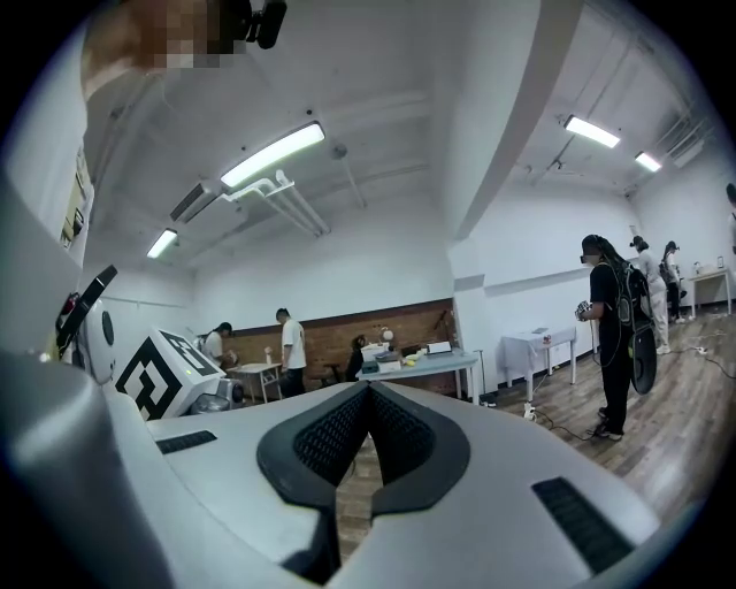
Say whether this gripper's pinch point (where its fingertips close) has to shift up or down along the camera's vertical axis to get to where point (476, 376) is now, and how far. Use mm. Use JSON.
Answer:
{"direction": "down", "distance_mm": 736}

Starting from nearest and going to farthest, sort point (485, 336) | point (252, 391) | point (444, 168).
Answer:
1. point (444, 168)
2. point (485, 336)
3. point (252, 391)

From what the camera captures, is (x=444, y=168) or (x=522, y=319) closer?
(x=444, y=168)

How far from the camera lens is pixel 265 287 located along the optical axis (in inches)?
101.09

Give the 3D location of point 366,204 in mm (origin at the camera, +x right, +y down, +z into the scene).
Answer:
(-49, -1368, 2449)

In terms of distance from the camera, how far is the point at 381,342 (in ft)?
7.411

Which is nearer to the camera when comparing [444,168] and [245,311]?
[444,168]

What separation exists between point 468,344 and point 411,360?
33.89 inches

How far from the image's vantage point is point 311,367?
236.7 centimetres

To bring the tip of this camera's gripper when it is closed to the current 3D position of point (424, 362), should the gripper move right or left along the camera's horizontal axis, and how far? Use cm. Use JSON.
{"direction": "right", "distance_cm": 57.4}

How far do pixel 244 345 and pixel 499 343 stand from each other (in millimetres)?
3957

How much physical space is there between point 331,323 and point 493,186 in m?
2.369

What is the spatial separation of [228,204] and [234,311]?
1.943 m

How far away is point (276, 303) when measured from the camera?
2.496 metres

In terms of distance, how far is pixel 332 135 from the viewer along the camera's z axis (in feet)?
4.693

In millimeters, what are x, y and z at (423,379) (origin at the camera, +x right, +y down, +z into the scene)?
(733, 1147, 2148)

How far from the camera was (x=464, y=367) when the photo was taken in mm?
1452

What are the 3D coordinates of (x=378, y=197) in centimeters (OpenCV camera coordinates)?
(14.3, -147.6, 242.6)

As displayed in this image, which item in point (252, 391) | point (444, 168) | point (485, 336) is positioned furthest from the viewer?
point (252, 391)

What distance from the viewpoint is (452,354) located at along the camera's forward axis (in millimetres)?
1744

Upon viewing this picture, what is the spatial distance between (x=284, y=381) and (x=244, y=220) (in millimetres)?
2036

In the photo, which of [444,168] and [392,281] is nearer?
[444,168]

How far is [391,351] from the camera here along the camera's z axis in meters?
1.791

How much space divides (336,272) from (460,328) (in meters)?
1.816

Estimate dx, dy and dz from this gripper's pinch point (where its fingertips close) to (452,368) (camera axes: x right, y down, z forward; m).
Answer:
(0.789, 0.649, 1.361)

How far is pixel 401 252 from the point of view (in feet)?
7.440

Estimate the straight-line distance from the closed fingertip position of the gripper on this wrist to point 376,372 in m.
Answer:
1.652
